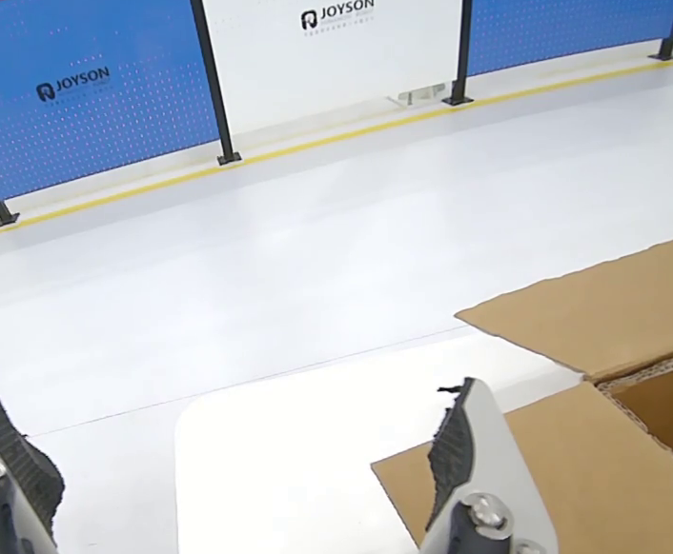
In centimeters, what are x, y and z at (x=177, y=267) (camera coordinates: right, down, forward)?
(-66.2, -5.0, 189.0)

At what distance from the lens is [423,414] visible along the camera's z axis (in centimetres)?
44.3

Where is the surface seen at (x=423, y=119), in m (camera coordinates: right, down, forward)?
(0.485, -0.905, 3.023)

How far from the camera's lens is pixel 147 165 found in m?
2.77

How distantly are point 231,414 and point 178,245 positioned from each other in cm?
174.2

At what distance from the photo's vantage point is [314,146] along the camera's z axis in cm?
286.2

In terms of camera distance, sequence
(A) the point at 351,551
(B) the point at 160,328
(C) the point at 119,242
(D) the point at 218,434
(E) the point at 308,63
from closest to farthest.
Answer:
(A) the point at 351,551 < (D) the point at 218,434 < (B) the point at 160,328 < (C) the point at 119,242 < (E) the point at 308,63

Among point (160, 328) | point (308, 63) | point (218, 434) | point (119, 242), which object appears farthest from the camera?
point (308, 63)

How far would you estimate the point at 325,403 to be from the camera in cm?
45.8

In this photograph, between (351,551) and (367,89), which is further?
(367,89)

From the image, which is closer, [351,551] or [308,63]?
[351,551]

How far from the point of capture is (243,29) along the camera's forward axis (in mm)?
2520

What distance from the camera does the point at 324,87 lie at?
281.7 cm

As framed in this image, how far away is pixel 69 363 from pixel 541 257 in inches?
66.94

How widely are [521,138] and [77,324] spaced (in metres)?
2.34

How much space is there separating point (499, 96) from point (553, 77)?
0.44 meters

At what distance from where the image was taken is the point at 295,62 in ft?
8.84

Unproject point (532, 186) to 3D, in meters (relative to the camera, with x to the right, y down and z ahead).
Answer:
(0.815, -0.374, 2.259)

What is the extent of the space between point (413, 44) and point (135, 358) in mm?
2367

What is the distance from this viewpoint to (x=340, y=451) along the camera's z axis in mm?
413

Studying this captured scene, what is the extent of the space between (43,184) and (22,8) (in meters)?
0.86

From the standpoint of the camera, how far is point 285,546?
33.7 cm

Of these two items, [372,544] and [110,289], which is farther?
[110,289]
